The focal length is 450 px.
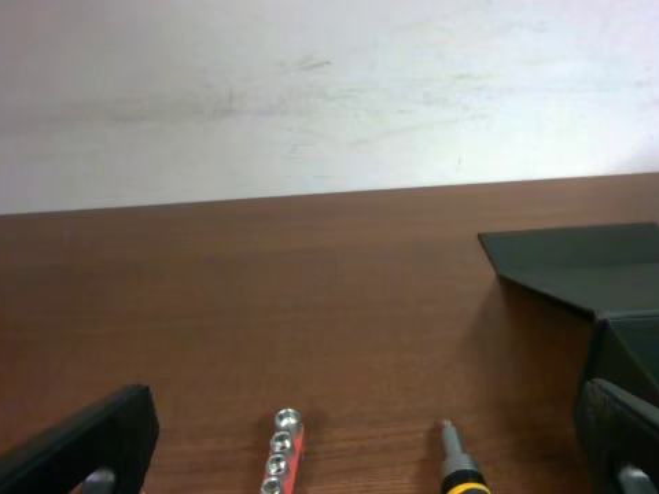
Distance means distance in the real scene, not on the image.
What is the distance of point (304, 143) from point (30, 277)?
1.141 ft

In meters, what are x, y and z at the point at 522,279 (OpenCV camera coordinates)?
(0.180, 0.030, 0.401)

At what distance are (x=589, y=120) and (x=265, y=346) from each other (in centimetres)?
51.3

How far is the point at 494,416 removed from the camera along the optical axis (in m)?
0.285

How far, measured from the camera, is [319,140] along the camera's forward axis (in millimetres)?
600

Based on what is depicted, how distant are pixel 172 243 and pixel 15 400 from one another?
0.757ft

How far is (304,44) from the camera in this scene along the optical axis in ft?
1.781

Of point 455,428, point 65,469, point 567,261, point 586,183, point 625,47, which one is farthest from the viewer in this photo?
point 586,183

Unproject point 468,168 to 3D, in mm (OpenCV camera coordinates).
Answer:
(196, -111, 609)

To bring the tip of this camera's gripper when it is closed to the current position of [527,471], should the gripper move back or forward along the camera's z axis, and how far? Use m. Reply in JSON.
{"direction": "forward", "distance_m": 0.155}

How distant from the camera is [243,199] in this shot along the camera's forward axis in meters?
0.639

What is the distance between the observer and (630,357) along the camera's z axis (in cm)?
21.5

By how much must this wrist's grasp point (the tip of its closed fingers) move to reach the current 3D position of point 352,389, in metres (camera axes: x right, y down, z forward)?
(0.009, 0.068, 0.226)

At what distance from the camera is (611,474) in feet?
0.258

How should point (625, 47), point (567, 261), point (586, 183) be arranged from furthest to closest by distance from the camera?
point (586, 183)
point (625, 47)
point (567, 261)

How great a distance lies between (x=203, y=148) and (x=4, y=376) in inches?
13.60

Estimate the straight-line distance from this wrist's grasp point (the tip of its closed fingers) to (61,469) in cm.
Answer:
5.4

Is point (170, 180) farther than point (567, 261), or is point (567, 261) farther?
point (170, 180)

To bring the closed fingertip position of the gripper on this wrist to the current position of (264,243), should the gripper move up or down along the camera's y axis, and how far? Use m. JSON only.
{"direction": "up", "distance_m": 0.038}

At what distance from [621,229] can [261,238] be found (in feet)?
1.348

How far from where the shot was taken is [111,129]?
1.979ft

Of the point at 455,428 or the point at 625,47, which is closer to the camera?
the point at 455,428

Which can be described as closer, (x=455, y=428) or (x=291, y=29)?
(x=455, y=428)

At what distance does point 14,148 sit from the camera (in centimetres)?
62.1

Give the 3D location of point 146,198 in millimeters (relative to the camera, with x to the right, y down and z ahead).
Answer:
(-255, -68, 649)

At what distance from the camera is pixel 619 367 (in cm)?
22.6

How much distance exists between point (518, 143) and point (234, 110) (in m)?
0.381
